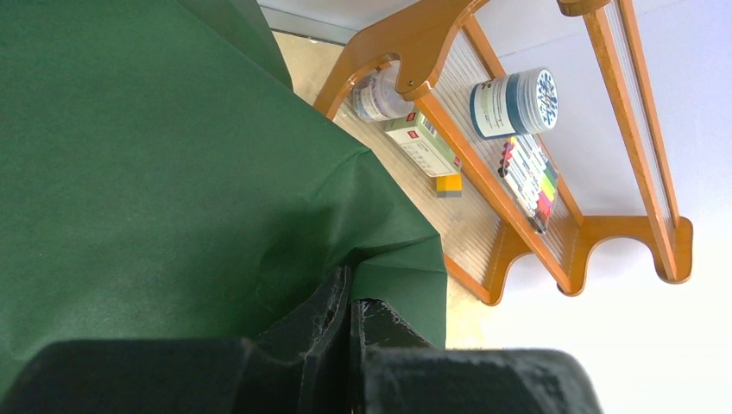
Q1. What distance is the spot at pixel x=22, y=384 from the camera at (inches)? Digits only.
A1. 1.2

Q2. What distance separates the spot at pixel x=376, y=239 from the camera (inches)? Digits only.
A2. 5.8

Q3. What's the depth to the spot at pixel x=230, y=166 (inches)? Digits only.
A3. 5.4

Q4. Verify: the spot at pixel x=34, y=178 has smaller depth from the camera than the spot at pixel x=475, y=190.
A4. yep

